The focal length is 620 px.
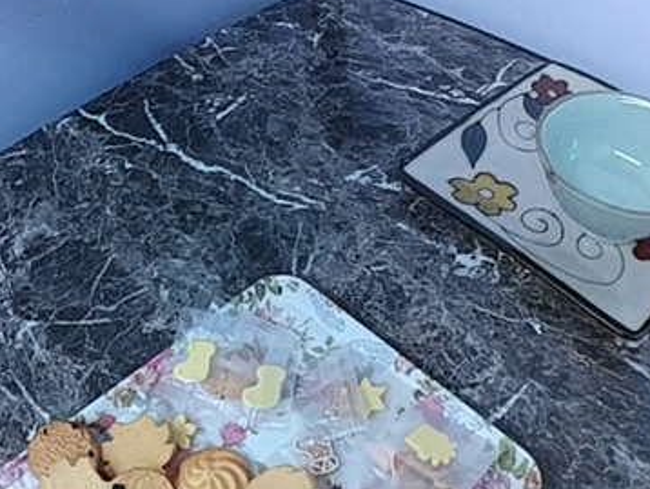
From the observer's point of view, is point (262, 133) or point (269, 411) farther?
point (262, 133)

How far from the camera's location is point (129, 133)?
1.763 feet

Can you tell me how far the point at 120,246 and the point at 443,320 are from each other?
237 mm

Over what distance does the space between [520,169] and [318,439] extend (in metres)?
0.248

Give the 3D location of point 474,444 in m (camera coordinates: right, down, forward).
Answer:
(0.080, 0.103, 0.308)

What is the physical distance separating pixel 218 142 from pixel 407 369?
0.883 ft

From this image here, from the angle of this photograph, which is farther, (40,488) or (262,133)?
(262,133)

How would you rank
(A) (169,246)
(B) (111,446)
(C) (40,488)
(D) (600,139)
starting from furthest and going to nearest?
(A) (169,246) → (D) (600,139) → (B) (111,446) → (C) (40,488)

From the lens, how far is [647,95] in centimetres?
52.1

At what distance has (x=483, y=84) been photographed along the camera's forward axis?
1.767 feet

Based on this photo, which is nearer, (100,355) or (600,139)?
(100,355)

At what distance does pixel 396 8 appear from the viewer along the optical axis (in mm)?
650

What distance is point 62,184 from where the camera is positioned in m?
0.495

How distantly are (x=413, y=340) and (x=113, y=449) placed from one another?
0.183 metres

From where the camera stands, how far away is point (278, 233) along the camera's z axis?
438mm

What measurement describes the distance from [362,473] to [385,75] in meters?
0.372

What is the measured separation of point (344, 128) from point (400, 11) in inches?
8.44

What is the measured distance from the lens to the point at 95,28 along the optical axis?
591 mm

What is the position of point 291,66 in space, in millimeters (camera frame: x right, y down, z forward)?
(-30, -172, 586)

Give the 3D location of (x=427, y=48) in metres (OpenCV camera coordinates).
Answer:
(0.104, -0.189, 0.586)

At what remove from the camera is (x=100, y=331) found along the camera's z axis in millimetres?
388

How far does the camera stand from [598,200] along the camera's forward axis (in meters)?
0.331

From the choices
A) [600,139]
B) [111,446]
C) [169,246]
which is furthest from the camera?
[169,246]
